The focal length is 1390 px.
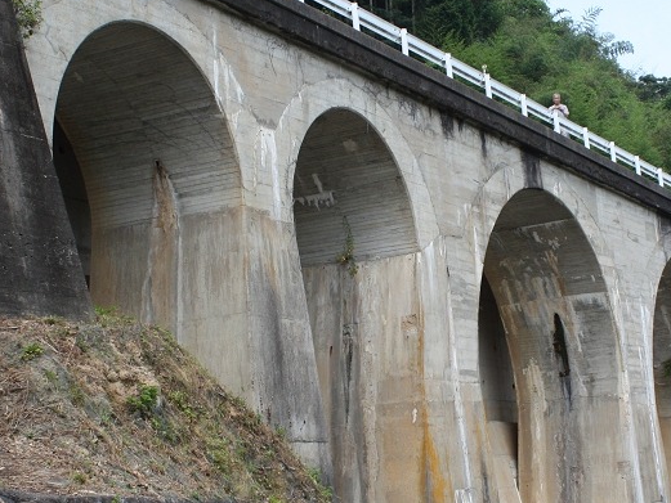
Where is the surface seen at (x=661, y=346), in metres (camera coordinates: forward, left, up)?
(31.50, -7.41, -2.17)

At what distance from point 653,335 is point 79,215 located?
16503mm

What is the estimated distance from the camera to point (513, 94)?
22.9 m

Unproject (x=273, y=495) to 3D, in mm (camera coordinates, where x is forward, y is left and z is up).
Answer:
(13524, 599, -2376)

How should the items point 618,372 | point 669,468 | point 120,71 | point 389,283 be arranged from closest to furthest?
point 120,71 < point 389,283 < point 618,372 < point 669,468

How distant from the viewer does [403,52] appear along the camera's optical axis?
19.8 meters

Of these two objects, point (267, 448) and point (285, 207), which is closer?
point (267, 448)

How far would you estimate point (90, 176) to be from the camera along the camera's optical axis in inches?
675

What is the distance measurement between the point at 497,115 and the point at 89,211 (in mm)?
7208

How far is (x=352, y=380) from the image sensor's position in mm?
19383

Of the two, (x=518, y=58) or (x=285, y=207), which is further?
(x=518, y=58)

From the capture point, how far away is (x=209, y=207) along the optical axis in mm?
16354

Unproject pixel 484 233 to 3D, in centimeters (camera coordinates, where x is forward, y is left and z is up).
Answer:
(2122, -228, 28)

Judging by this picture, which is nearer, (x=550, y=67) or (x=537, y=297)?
(x=537, y=297)

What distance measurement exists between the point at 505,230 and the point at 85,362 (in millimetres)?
14281

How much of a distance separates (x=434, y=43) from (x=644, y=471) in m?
26.0

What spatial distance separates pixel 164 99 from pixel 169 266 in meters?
1.97

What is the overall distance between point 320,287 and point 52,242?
810cm

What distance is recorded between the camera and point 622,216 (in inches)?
1036

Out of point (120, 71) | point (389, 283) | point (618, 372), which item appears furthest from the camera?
point (618, 372)

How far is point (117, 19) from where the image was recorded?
14.8m

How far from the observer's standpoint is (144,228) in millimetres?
16873

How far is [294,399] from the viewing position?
52.7 ft
